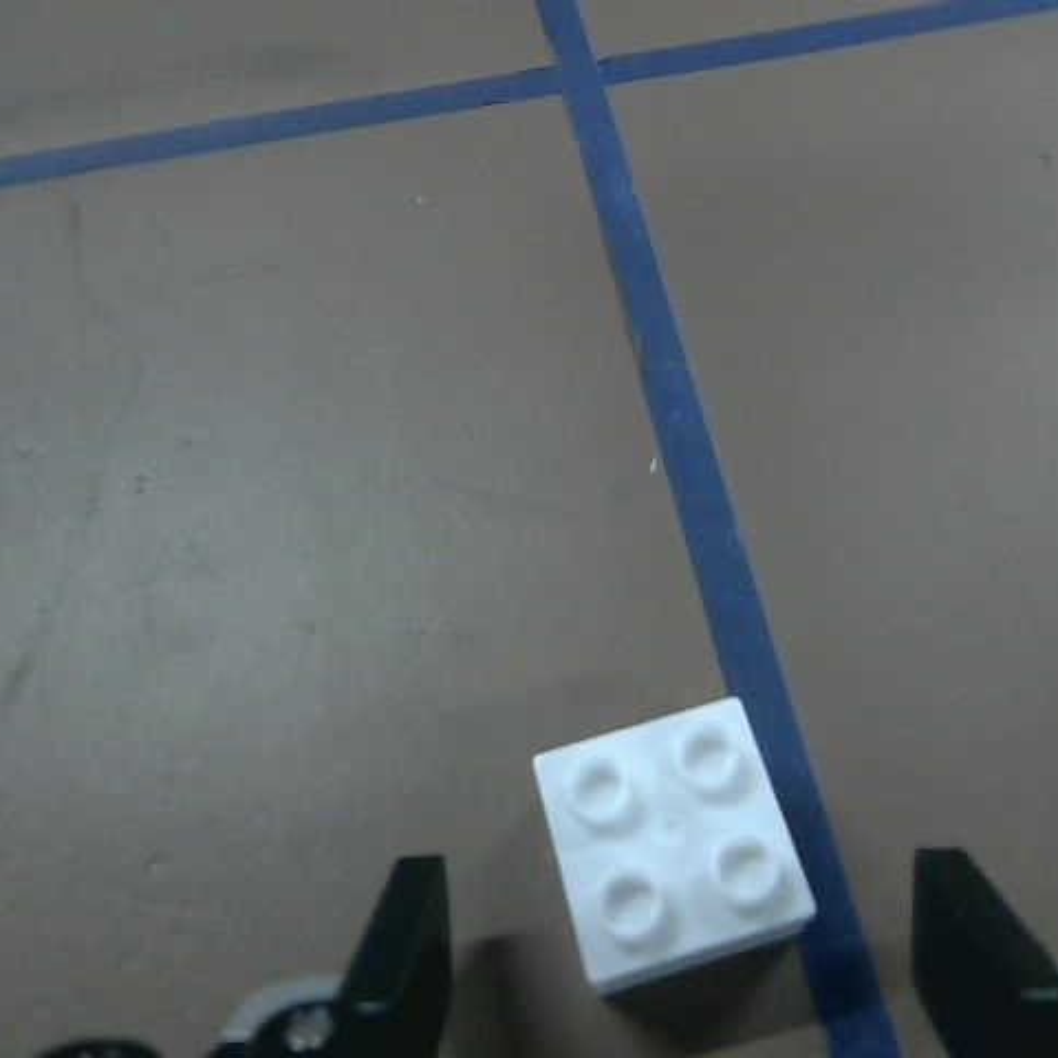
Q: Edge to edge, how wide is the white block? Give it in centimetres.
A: 3.1 cm
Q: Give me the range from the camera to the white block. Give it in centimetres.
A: 14.0 cm
